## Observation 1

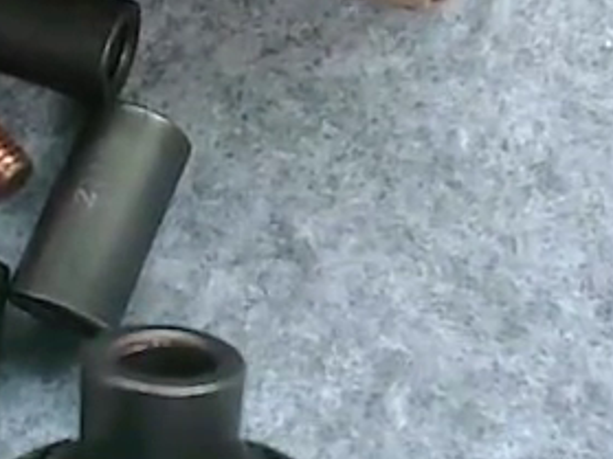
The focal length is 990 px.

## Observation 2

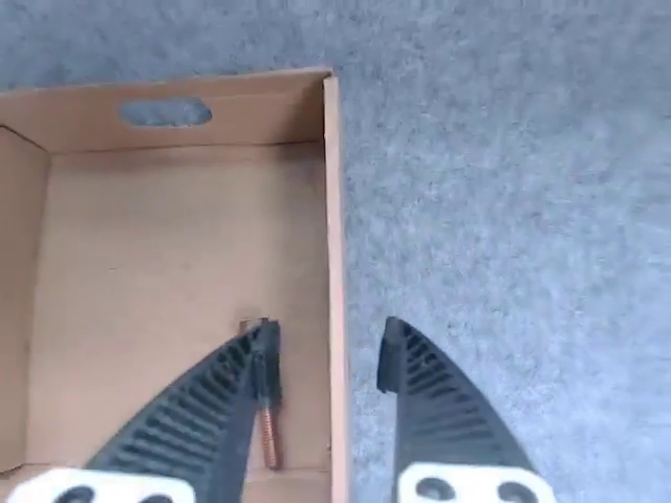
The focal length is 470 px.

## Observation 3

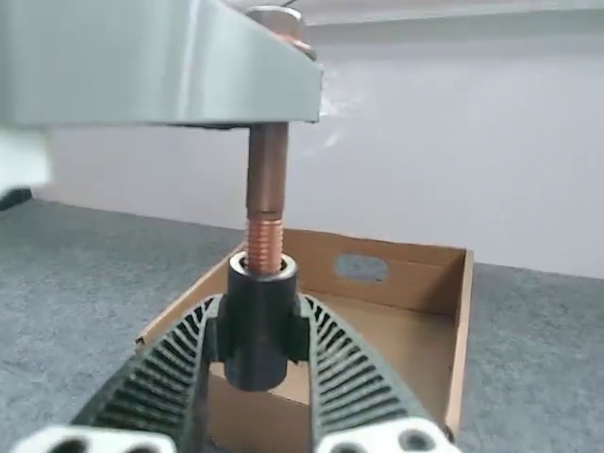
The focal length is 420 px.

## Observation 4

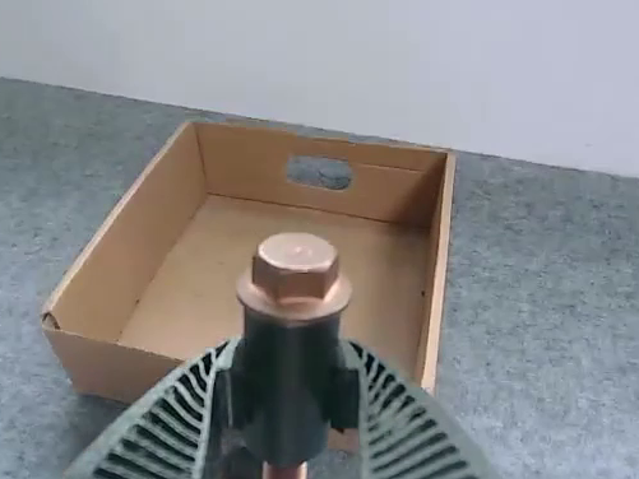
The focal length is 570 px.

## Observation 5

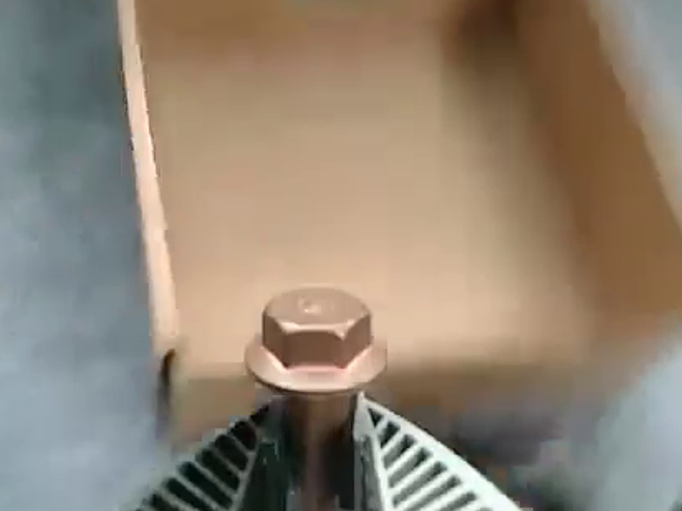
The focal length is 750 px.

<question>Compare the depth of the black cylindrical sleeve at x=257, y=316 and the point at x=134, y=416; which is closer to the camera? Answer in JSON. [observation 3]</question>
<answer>{"answer": "point at x=134, y=416"}</answer>
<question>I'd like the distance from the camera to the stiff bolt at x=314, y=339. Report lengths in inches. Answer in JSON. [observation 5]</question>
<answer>{"answer_in": 4.1}</answer>
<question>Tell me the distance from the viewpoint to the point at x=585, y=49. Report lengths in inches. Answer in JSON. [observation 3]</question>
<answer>{"answer_in": 14.5}</answer>
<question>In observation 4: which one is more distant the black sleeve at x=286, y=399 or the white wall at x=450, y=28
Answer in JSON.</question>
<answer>{"answer": "white wall"}</answer>
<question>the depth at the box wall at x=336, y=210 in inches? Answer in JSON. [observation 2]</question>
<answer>{"answer_in": 7.3}</answer>
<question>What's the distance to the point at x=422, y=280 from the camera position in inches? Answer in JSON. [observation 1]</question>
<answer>{"answer_in": 6.5}</answer>
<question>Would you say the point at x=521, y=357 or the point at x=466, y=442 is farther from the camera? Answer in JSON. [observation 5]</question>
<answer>{"answer": "point at x=466, y=442"}</answer>
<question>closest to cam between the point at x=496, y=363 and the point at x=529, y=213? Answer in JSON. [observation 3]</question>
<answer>{"answer": "point at x=496, y=363"}</answer>
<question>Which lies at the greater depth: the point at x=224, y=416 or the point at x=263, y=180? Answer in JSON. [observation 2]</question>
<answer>{"answer": "point at x=263, y=180"}</answer>
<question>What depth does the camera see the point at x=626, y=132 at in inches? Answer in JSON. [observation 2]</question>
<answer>{"answer_in": 10.4}</answer>
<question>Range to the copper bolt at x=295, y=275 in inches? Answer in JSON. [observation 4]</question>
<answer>{"answer_in": 4.0}</answer>
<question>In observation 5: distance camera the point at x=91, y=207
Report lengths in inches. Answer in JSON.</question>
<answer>{"answer_in": 11.6}</answer>
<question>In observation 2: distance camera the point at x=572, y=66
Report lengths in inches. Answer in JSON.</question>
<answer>{"answer_in": 10.9}</answer>
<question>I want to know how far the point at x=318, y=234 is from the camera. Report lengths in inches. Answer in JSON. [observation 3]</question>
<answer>{"answer_in": 15.7}</answer>
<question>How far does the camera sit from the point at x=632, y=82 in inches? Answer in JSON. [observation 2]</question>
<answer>{"answer_in": 10.6}</answer>
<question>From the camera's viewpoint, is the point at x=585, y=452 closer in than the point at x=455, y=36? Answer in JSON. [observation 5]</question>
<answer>{"answer": true}</answer>
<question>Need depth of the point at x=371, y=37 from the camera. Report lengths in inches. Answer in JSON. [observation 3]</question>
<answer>{"answer_in": 16.9}</answer>
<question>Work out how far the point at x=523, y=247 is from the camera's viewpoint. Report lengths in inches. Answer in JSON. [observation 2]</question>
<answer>{"answer_in": 10.3}</answer>
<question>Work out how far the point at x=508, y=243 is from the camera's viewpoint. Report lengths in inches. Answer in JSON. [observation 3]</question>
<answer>{"answer_in": 18.0}</answer>
